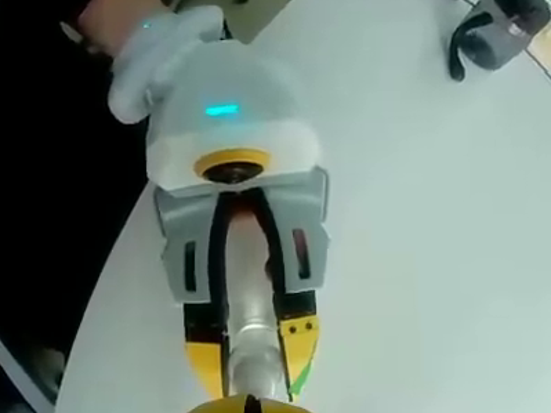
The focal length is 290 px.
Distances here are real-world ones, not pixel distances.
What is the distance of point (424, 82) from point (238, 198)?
9.32 inches

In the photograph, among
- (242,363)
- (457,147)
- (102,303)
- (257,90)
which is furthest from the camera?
(457,147)

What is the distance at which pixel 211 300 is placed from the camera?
0.474 ft

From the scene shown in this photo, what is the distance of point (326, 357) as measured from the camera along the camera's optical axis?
209 millimetres

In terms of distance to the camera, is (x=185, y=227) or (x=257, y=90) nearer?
(x=257, y=90)

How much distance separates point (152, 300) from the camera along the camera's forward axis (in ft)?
0.678

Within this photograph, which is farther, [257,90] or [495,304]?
[495,304]

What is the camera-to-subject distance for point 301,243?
0.494ft

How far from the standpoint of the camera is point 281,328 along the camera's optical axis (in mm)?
144

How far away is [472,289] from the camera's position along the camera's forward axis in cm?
22.6

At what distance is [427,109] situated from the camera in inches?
9.83

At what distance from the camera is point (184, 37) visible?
0.308 ft

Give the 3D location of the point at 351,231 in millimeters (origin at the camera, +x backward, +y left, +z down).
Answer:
(-226, -60, 18)

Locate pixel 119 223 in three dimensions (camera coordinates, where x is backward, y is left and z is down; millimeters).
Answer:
(-234, 137, 10)

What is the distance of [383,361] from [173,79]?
24.6 cm

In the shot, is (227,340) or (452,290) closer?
(227,340)

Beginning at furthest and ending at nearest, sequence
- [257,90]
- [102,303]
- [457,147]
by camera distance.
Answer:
[457,147] > [102,303] > [257,90]

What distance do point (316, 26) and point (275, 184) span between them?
0.684 feet

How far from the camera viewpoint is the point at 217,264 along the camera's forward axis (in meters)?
0.150

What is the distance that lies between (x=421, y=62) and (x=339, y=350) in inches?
11.65

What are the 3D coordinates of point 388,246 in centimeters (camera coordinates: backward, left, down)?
(-22.6, -9.3, 3.0)

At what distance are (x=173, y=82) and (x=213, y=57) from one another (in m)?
0.017

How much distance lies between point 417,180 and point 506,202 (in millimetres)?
121
